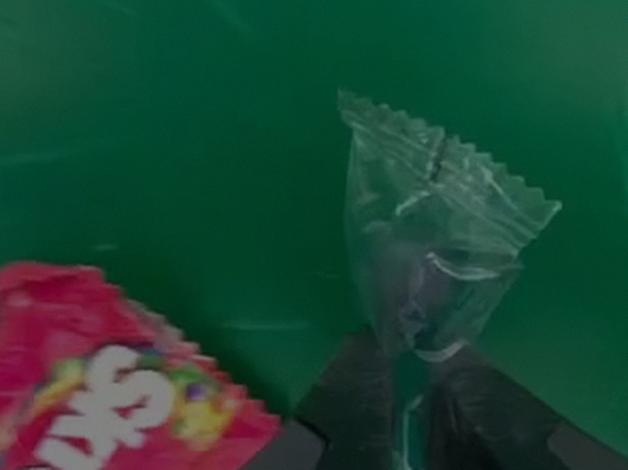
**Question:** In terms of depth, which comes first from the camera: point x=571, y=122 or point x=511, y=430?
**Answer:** Point x=511, y=430.

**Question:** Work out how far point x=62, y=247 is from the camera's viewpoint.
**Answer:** 12.2 cm.

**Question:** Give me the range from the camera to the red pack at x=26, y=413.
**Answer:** 11.3 cm.

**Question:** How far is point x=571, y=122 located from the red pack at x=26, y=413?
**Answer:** 9.9 cm.

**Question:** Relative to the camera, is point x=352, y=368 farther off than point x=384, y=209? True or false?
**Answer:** False.

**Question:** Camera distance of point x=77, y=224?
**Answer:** 12.0 cm.

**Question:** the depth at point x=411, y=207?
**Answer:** 11.0 cm.

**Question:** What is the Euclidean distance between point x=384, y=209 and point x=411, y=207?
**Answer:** 0.5 cm.

